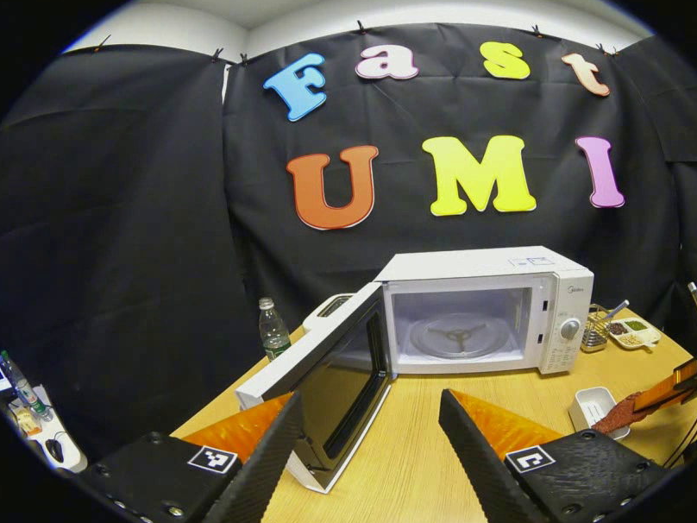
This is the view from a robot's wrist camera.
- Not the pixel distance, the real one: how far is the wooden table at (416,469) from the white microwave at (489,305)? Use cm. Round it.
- 50 cm.
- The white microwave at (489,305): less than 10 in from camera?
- No.
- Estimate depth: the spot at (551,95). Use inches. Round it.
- 24 in.
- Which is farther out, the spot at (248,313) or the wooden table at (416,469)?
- The spot at (248,313).
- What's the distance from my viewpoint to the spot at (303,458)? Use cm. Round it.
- 22 cm.
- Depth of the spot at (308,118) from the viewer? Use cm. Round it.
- 83 cm.
